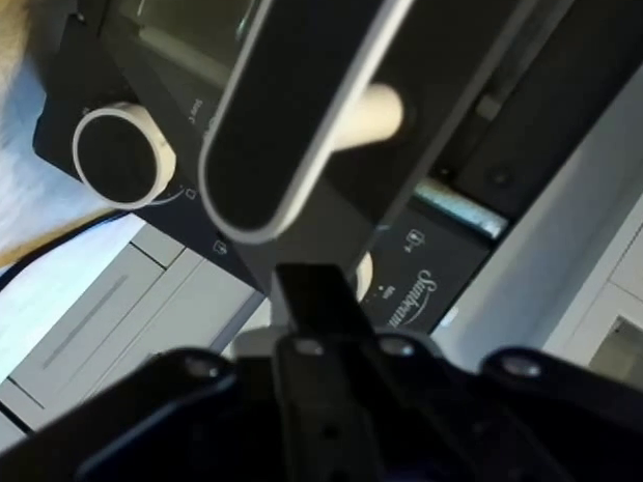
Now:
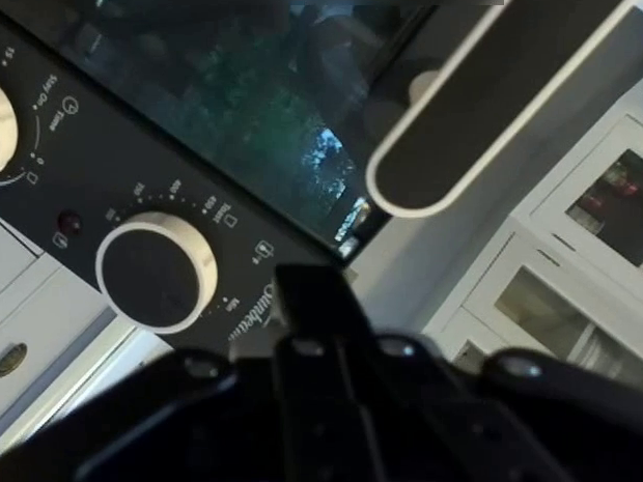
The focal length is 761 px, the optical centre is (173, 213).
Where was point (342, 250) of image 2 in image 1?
[491, 231]
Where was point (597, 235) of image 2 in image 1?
out of view
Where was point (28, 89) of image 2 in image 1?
[182, 115]
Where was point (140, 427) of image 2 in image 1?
on the gripper
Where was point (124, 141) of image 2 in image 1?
hidden
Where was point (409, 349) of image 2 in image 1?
on the gripper
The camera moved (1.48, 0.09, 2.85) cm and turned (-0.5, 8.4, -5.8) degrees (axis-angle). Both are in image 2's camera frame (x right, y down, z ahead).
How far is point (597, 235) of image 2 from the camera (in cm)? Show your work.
In image 1: out of view, so can't triangulate
Depth by eye ≈ 186.1 cm
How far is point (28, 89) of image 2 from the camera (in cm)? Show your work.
In image 1: (182, 115)
Lens distortion: small
With the camera's turn undone = (182, 115) rotated by (0.5, -8.4, 5.8) degrees = (80, 103)
Disparity in x = 80 - 28 = 52 px
Pixels from centre = 80 - 173 = -93 px
Depth = (focal length · move right - pixels from centre · move ahead) / disparity = (761 · 1.48 - (-93) · 2.85) / 52 = (1126.28 - (-265.05)) / 52 = 1391.33 / 52 = 26.8 cm
